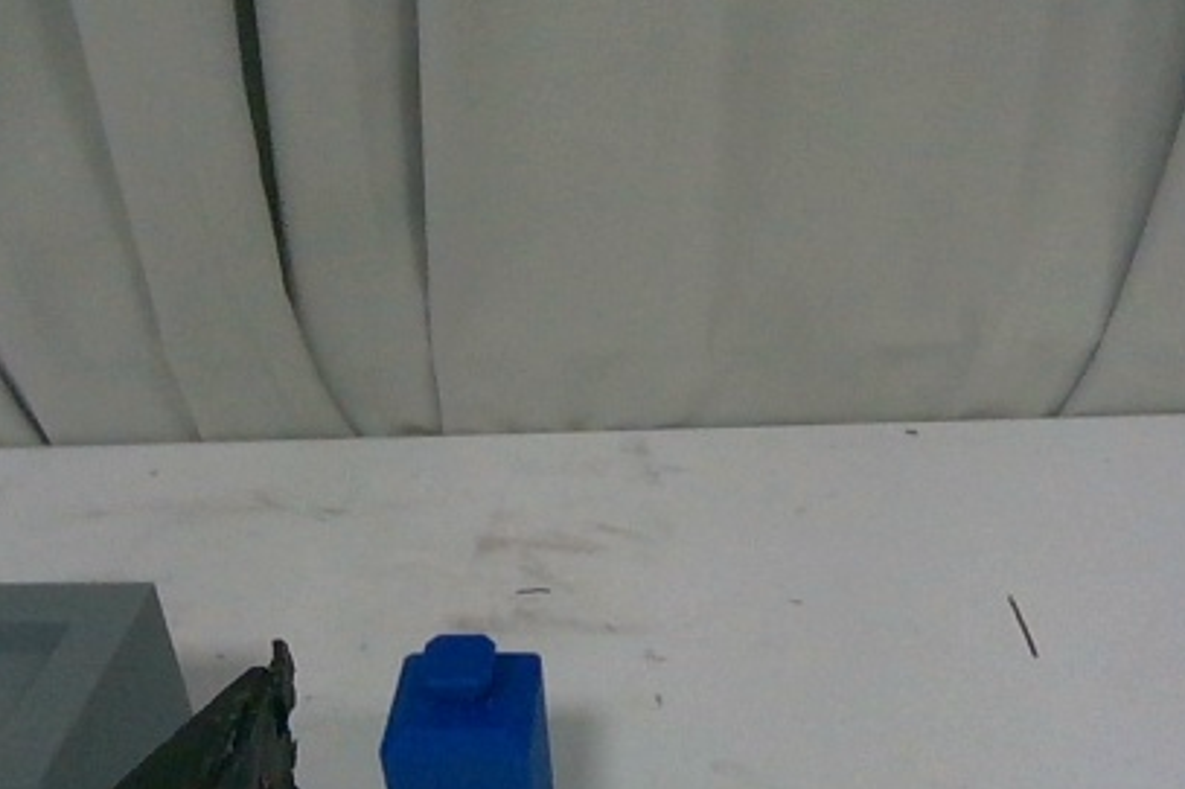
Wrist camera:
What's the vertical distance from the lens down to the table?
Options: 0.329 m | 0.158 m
0.329 m
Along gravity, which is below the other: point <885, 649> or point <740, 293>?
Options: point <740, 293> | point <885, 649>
point <885, 649>
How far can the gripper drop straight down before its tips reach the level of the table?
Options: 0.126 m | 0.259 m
0.259 m
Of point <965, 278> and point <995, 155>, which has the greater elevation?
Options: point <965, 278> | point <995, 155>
point <995, 155>
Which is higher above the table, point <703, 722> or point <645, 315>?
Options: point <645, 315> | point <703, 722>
point <645, 315>
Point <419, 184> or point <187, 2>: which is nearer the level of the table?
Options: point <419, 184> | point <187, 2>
point <419, 184>
